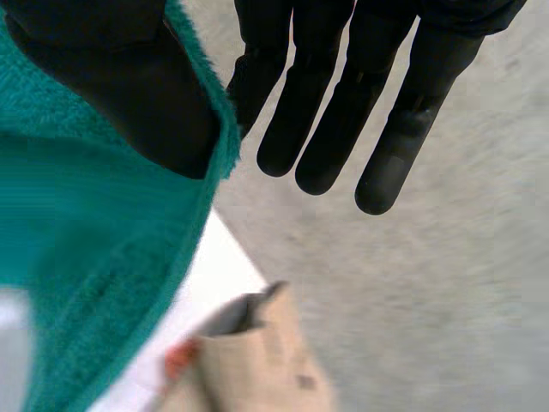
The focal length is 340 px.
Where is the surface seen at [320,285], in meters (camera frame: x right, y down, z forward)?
(0.102, 0.172, 0.707)

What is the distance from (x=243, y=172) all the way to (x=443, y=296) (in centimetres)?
46.2

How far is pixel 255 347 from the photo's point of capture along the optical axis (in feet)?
0.95

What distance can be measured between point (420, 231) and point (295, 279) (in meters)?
0.27

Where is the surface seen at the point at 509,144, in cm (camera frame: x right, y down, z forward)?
(40.6, -10.0, 57.2)

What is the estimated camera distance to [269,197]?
2.296ft

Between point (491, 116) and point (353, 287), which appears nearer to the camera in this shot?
point (491, 116)

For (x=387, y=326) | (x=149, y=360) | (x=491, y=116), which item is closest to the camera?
(x=149, y=360)

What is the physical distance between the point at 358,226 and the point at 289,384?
389 mm

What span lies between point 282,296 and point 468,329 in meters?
0.46

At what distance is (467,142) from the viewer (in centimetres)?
58.8

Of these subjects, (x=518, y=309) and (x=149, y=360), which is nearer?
(x=149, y=360)

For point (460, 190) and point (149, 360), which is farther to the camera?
point (460, 190)

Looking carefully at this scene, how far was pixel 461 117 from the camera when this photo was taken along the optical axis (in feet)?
1.91

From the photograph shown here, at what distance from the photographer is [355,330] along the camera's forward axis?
2.315 ft

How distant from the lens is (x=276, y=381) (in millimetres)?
303

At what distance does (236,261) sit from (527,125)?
571mm

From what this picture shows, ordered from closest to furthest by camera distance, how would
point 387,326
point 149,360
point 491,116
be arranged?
point 149,360 → point 491,116 → point 387,326

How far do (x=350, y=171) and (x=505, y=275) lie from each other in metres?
0.34

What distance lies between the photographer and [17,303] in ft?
1.00

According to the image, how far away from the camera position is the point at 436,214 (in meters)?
0.62

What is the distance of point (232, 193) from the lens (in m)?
0.72

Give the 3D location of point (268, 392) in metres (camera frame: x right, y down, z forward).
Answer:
(-0.002, 0.164, 0.291)
